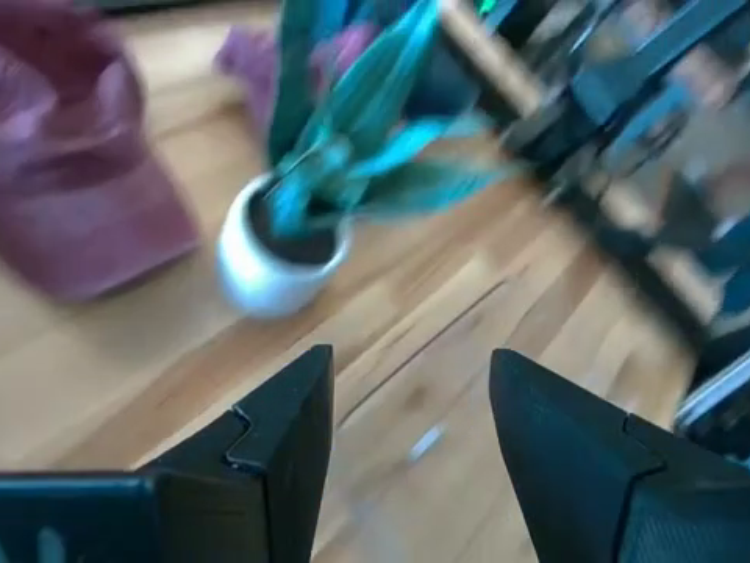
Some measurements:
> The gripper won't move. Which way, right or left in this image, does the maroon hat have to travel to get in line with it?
right
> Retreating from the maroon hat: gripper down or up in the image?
down
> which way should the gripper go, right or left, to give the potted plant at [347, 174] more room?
right
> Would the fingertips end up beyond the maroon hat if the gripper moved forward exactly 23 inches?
Yes.
